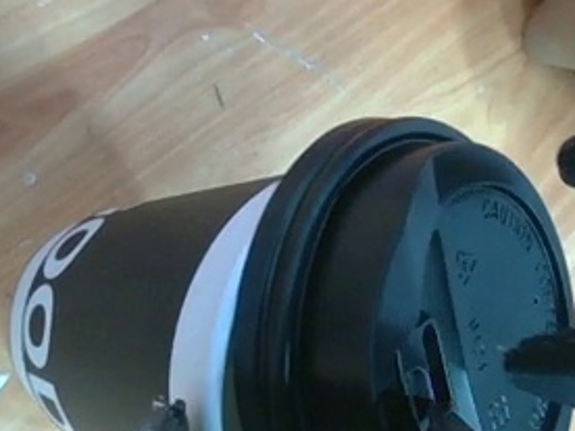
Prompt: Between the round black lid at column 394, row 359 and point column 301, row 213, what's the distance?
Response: About 2.8cm.

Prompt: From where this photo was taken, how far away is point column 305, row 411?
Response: Looks like 13.9cm.

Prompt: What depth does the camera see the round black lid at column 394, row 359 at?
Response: Around 14.1cm.

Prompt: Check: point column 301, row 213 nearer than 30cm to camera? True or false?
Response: true

